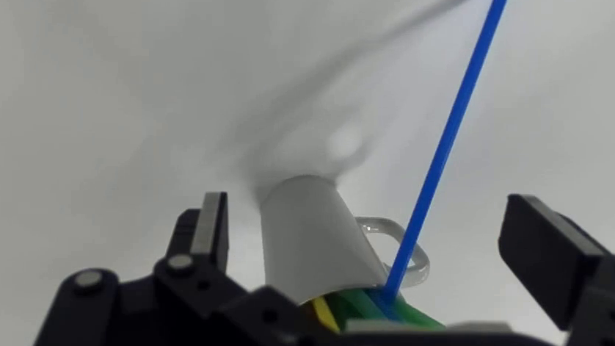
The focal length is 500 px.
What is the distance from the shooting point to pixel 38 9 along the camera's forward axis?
24.6 cm

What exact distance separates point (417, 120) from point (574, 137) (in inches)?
5.79

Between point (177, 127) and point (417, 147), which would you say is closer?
point (177, 127)

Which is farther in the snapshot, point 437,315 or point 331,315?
point 437,315

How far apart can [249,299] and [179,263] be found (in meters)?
0.023

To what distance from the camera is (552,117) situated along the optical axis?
0.403 meters

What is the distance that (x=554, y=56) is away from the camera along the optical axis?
0.359m

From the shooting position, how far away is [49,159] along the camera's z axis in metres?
0.311

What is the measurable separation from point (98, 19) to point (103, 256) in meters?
0.202

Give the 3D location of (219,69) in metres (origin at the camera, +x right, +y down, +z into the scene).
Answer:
(-0.054, -0.063, 0.298)

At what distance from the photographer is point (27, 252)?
1.193 feet

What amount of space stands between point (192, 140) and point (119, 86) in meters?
0.062

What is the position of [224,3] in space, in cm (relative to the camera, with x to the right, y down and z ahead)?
(-4.6, -9.4, 27.0)

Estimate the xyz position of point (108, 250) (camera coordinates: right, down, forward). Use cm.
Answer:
(-15.5, 6.0, 38.2)

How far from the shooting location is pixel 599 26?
350 millimetres

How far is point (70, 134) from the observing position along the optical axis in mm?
302

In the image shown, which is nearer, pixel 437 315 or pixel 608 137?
pixel 608 137

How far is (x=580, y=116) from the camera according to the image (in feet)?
1.343

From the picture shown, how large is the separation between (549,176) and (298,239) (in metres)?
0.249

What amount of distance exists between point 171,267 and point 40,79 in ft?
0.715

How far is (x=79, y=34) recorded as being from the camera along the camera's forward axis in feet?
0.856

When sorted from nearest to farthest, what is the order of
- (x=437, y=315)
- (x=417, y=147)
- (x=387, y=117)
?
(x=387, y=117)
(x=417, y=147)
(x=437, y=315)

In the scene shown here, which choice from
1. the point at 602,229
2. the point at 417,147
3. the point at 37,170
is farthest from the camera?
the point at 602,229
